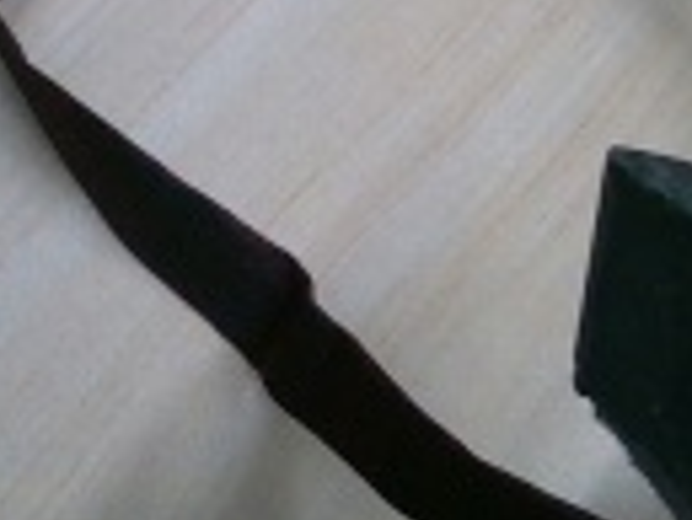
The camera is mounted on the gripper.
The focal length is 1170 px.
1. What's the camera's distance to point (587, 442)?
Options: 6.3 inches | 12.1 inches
6.3 inches
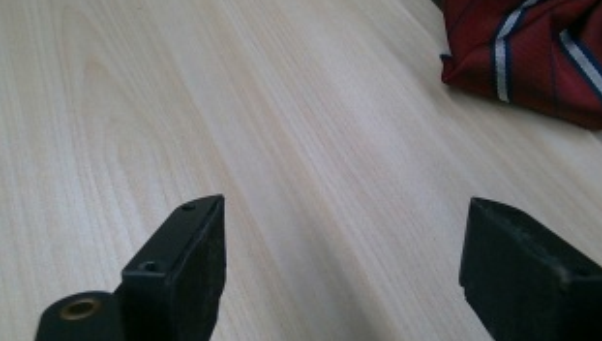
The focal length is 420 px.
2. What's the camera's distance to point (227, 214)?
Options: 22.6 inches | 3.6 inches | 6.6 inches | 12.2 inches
6.6 inches
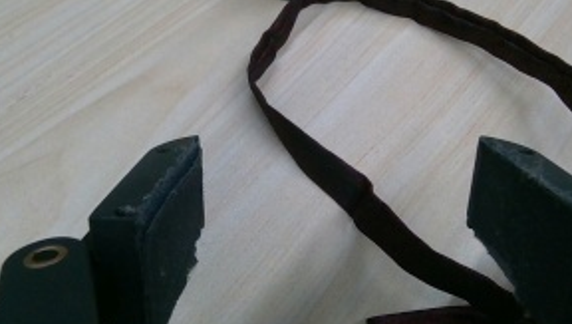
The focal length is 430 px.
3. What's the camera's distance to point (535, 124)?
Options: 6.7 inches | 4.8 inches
6.7 inches
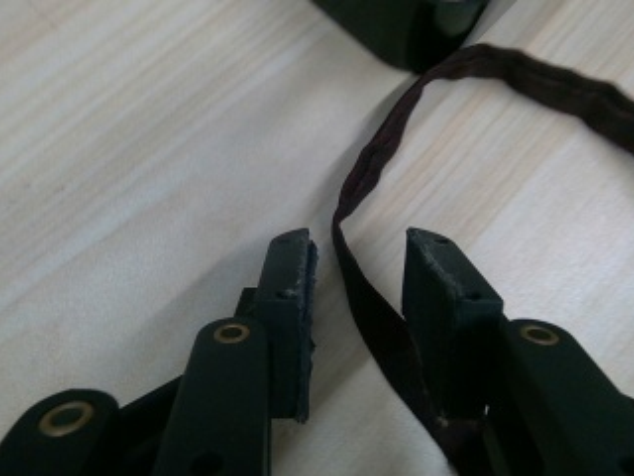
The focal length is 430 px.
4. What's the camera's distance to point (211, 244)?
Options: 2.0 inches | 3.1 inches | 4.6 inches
4.6 inches
